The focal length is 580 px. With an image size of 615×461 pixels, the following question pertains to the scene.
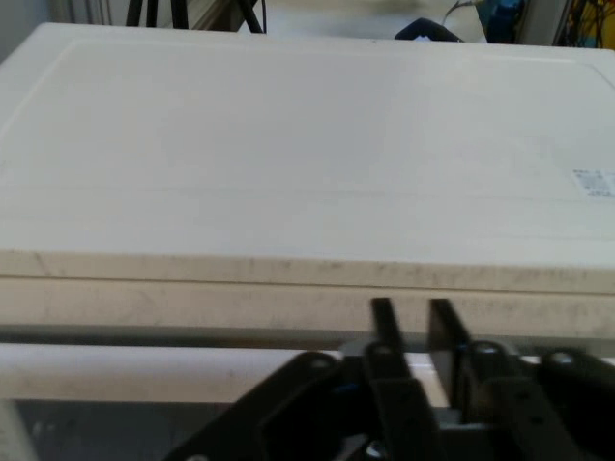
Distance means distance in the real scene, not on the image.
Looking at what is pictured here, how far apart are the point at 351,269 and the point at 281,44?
0.275 metres

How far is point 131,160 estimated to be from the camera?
0.340m

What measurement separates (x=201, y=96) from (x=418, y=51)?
0.195 m

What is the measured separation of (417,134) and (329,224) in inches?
4.53

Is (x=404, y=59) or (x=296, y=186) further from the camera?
(x=404, y=59)

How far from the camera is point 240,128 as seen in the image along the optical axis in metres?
0.377

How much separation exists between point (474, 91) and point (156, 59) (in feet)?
0.799

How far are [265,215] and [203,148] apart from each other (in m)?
0.077

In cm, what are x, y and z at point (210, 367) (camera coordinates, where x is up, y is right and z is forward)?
(-5.9, -4.2, 25.1)

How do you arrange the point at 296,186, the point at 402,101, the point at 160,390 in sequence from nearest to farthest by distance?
1. the point at 160,390
2. the point at 296,186
3. the point at 402,101

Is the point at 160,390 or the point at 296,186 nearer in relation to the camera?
the point at 160,390

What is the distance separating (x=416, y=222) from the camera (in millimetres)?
306

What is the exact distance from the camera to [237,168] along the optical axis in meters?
0.339

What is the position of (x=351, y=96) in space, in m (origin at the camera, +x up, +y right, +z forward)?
(0.097, 0.032, 0.422)

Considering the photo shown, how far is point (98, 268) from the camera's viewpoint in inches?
11.08

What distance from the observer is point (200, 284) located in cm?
28.8

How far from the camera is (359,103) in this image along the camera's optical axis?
16.25 inches

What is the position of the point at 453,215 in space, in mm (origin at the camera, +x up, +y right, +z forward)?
(8, 78, 314)

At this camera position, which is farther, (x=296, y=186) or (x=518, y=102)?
(x=518, y=102)

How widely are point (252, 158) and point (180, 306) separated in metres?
0.103

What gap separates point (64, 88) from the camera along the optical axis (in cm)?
40.8

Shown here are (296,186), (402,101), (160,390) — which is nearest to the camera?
(160,390)

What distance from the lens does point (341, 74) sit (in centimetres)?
45.2
